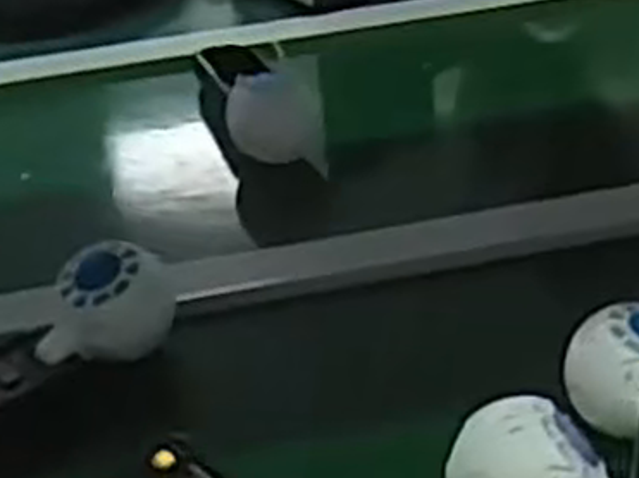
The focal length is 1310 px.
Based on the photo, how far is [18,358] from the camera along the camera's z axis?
68.3 centimetres

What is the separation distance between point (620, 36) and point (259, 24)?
2.059 ft

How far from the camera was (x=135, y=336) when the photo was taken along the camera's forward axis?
0.693 m

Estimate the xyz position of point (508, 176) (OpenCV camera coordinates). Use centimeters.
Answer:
(19.6, -6.5, 136.5)

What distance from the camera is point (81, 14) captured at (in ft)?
3.905

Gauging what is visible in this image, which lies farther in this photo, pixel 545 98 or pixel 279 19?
pixel 545 98

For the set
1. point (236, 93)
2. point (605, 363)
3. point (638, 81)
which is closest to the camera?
point (605, 363)

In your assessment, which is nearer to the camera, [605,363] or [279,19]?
[605,363]

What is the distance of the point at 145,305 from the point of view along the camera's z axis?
2.264 ft

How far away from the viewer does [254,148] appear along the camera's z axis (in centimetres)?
88.9

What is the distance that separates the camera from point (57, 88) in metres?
1.080

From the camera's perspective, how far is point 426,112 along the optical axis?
3.933 feet

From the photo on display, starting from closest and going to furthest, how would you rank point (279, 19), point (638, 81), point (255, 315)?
point (255, 315)
point (279, 19)
point (638, 81)

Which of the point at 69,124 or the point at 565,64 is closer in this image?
the point at 69,124

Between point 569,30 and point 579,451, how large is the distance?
0.885 metres

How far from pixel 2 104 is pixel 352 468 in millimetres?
499

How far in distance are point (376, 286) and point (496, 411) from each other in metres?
0.262

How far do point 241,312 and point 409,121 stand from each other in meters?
0.450

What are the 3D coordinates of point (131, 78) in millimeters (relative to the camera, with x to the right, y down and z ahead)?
(-158, -136, 1100)

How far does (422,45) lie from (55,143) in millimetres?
330

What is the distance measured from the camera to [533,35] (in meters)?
1.325

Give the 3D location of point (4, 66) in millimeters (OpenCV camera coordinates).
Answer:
(-264, -145, 1089)

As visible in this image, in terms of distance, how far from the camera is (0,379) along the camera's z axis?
665 mm
